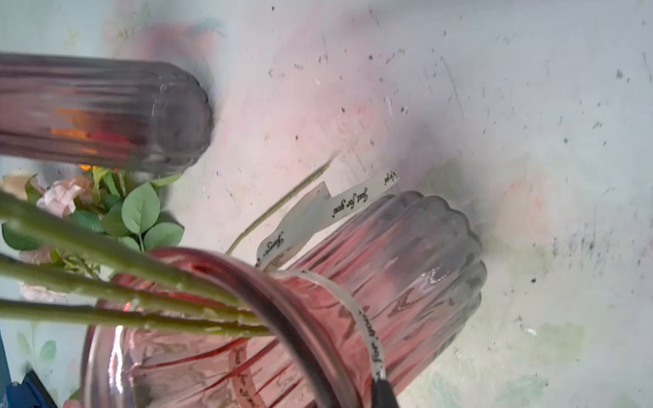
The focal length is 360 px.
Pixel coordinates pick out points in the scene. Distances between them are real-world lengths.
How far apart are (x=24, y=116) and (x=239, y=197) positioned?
0.175 m

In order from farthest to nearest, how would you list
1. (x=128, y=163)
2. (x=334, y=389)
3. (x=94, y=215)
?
(x=94, y=215), (x=128, y=163), (x=334, y=389)

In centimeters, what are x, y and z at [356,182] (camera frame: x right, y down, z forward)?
(2.8, -1.8, 31.7)

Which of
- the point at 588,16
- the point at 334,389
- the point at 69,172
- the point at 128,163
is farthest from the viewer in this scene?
the point at 69,172

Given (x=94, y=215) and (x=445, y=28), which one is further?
(x=94, y=215)

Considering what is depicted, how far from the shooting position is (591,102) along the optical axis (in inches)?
9.17

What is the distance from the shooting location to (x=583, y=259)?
247mm

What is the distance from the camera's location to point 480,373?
0.945 feet

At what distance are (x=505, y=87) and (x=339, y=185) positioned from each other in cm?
15.3

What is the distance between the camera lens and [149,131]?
1.053 ft

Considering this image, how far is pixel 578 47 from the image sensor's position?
232mm

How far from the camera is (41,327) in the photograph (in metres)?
0.572

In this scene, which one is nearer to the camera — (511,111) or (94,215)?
(511,111)

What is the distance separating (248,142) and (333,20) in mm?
137

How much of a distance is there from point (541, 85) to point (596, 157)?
60 mm

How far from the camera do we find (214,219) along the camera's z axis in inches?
15.59

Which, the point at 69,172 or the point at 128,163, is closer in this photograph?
the point at 128,163

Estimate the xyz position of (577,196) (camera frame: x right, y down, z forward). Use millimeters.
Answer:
(179, -6, 243)

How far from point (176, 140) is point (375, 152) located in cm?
18.8

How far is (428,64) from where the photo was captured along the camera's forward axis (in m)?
0.277

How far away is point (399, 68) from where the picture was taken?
287 mm

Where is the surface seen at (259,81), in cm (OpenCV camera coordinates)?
(-6.3, -11.1, 34.9)

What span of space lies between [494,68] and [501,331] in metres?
0.190
